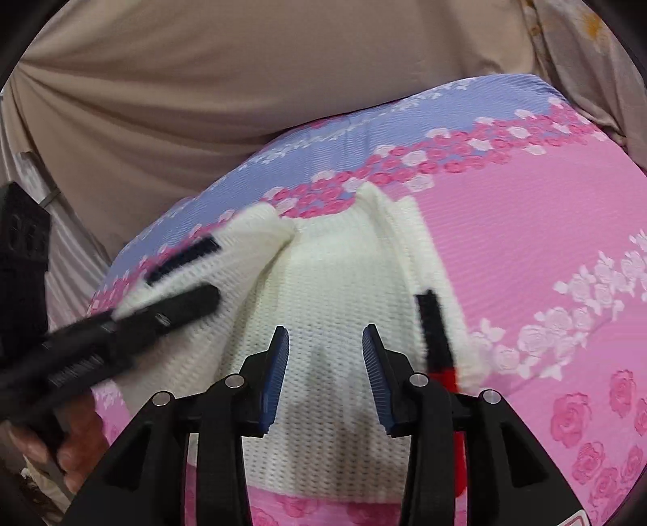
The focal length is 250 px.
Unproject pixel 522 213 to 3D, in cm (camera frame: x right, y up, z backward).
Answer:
(19.6, 5.9, -18.8)

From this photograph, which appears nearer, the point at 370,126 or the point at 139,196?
the point at 370,126

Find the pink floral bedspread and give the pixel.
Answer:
(546, 243)

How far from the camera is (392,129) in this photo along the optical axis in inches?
14.24

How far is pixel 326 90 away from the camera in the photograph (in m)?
0.425

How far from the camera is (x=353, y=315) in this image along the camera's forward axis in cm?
17.1

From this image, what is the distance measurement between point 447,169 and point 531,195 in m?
0.112

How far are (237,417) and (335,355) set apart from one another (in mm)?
99

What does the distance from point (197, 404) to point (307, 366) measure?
0.317 ft

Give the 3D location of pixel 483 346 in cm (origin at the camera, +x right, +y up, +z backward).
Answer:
(11.0, -5.1, -14.3)

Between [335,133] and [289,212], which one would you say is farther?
[335,133]

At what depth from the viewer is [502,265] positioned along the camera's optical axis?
172mm

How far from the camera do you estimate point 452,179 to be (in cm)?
25.4

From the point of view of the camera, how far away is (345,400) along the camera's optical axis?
0.446ft

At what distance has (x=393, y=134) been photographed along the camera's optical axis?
0.352 m

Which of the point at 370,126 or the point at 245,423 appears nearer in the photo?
the point at 245,423

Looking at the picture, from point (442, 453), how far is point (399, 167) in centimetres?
32.5

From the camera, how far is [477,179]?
23.9 cm
